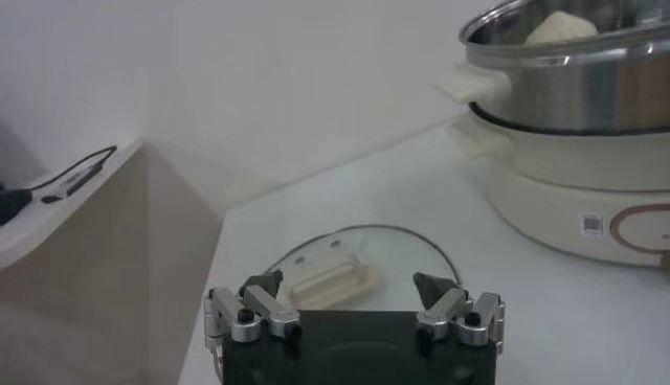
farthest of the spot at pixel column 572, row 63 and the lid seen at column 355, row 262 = lid seen at column 355, row 262
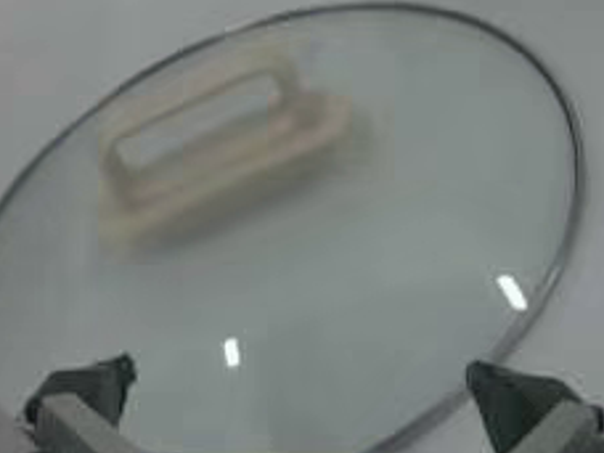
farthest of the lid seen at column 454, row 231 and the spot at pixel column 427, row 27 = spot at pixel column 427, row 27
